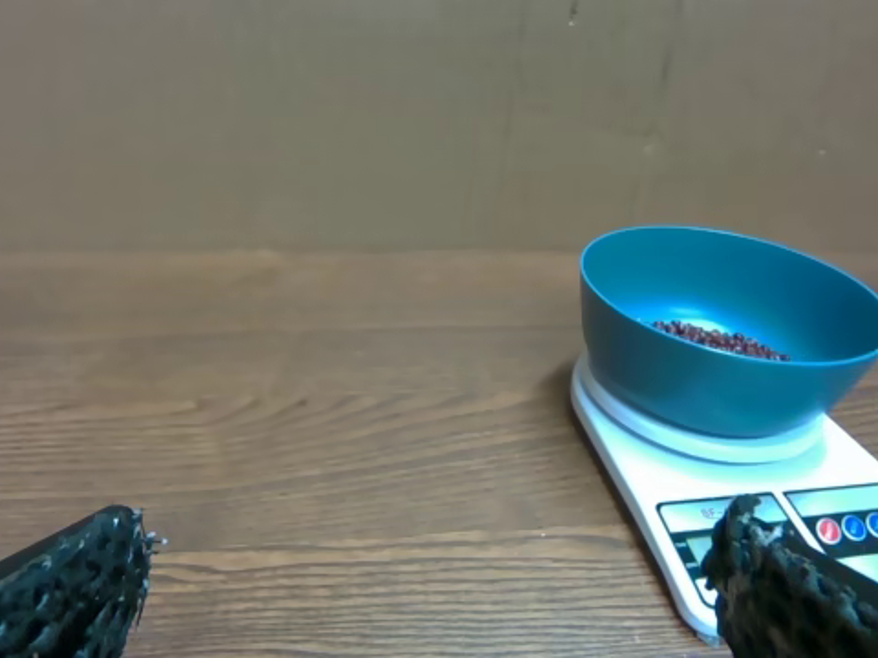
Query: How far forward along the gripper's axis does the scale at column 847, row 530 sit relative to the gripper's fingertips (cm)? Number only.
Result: 15.1
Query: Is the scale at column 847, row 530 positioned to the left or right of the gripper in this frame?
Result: right
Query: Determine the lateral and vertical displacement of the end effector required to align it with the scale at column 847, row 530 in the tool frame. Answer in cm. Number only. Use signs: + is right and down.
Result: (20.6, 14.8)
